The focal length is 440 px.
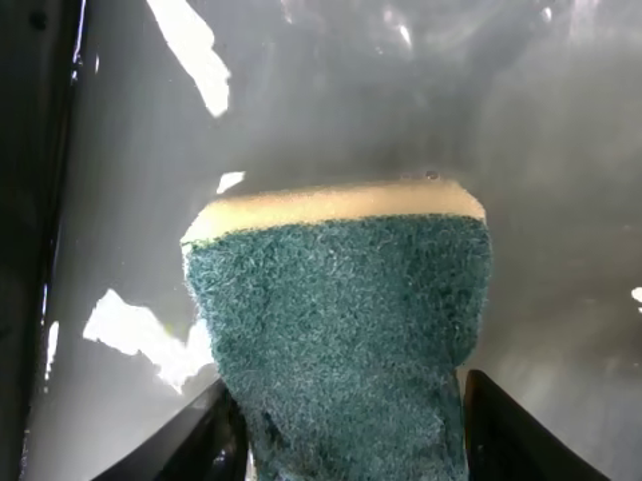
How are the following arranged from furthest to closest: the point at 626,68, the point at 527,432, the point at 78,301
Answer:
1. the point at 78,301
2. the point at 626,68
3. the point at 527,432

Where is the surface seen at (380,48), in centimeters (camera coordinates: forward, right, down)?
(9.1, 1.3, -4.1)

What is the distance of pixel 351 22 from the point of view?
0.090 meters

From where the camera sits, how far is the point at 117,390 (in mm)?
119

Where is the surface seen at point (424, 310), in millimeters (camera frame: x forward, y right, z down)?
(71, 17, 12)

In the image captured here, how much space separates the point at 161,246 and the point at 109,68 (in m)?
0.040

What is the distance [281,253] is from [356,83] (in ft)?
0.147

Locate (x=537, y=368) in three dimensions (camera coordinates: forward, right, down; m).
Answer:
(0.110, 0.057, 0.034)

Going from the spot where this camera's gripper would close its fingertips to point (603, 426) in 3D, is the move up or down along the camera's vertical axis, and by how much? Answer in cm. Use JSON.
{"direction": "down", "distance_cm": 1.8}

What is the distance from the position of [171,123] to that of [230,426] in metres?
0.065

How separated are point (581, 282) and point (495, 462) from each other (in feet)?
0.174

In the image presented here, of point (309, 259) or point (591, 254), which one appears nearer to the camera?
point (309, 259)

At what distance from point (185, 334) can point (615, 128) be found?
11.4 centimetres

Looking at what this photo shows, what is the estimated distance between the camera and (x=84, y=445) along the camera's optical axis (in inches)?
4.88

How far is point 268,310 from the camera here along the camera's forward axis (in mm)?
74

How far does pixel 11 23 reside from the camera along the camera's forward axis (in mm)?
79

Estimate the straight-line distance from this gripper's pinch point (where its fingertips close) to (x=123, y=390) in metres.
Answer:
0.064

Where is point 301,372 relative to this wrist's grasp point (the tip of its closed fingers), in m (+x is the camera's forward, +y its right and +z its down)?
(-0.018, -0.010, -0.011)

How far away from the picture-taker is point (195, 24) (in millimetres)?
92

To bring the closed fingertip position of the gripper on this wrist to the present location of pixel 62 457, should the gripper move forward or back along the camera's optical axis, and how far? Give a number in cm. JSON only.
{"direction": "forward", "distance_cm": 3.1}

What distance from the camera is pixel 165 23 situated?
0.093 m

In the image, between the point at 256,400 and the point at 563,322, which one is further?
the point at 563,322

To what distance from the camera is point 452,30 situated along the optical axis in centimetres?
8.9

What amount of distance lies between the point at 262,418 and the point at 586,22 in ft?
0.339

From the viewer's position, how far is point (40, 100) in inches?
3.56

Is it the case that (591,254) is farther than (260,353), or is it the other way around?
(591,254)

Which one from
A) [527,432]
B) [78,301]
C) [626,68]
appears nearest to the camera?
[527,432]
